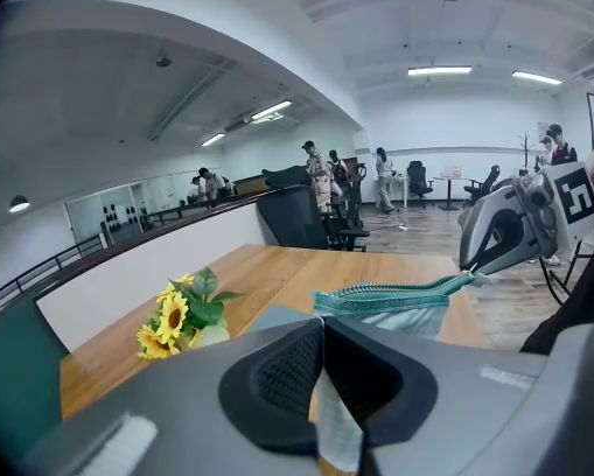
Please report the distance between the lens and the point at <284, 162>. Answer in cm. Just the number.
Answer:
501.3
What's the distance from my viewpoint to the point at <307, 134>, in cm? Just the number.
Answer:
445.1
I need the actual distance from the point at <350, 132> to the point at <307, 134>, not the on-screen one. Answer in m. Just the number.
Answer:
1.221
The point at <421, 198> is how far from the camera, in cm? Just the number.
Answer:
367.1
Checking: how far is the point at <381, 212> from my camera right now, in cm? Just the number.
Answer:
377.4
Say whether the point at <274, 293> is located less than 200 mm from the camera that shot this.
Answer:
no
